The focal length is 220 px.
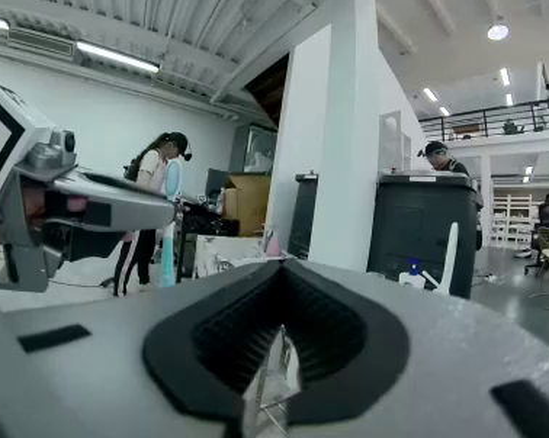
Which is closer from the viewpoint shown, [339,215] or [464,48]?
[339,215]

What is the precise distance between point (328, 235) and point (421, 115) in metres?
6.700

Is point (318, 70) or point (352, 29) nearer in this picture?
point (352, 29)

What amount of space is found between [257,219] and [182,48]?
8.158 ft

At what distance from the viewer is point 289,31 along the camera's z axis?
1.530 m

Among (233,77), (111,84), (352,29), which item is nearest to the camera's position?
(352,29)

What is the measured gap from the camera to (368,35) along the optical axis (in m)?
0.939

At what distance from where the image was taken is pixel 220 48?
2.297 meters

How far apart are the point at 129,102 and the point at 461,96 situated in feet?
26.768

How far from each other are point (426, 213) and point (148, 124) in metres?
4.465

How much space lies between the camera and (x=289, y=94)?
1817 millimetres

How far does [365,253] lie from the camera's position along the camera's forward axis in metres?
1.153

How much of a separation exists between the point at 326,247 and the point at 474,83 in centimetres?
675.0

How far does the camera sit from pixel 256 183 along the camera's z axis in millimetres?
2137

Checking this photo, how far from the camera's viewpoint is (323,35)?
1.793 m

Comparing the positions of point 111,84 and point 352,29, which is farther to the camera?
point 111,84

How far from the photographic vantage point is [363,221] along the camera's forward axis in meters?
1.103

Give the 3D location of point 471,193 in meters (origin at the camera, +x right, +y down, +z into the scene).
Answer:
(0.955, -0.061, 0.858)

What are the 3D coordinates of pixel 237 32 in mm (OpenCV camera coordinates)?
(-465, -2136, 1927)

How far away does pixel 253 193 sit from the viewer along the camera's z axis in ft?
6.888

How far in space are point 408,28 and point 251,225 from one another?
6.356 meters

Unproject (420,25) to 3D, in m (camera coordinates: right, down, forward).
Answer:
(3.888, -4.713, 3.500)

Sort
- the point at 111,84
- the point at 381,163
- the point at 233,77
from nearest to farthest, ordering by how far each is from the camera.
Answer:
the point at 381,163
the point at 233,77
the point at 111,84
